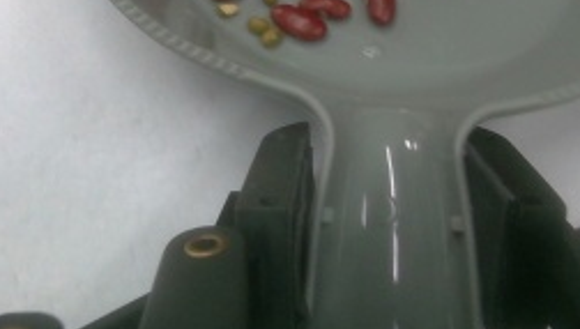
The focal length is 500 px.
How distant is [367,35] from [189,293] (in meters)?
0.088

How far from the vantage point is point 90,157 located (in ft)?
0.418

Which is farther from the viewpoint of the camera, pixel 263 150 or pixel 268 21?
pixel 268 21

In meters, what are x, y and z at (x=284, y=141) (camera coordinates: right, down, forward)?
(-0.001, -0.004, 0.093)

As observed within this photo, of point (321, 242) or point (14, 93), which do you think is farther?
point (14, 93)

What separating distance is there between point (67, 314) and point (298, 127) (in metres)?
0.066

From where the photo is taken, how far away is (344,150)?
8.9 cm

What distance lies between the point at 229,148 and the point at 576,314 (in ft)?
0.287

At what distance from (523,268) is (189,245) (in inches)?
1.92

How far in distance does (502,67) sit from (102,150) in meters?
0.104

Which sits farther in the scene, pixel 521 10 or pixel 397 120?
pixel 521 10

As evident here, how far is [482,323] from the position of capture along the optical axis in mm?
76

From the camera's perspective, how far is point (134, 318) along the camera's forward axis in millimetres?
69

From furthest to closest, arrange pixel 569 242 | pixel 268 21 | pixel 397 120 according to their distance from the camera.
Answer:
1. pixel 268 21
2. pixel 397 120
3. pixel 569 242

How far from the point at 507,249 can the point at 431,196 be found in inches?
0.58

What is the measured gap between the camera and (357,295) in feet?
0.250

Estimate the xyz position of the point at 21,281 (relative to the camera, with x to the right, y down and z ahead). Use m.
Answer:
(-0.059, 0.026, 0.117)

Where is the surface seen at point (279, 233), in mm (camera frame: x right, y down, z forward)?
(-1, 10, 74)

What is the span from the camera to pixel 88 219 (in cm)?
12.2

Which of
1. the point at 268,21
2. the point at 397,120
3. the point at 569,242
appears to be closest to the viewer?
the point at 569,242

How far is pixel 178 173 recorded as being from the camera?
12.6 centimetres

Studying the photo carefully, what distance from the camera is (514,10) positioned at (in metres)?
0.135

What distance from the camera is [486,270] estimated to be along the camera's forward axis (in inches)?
3.07
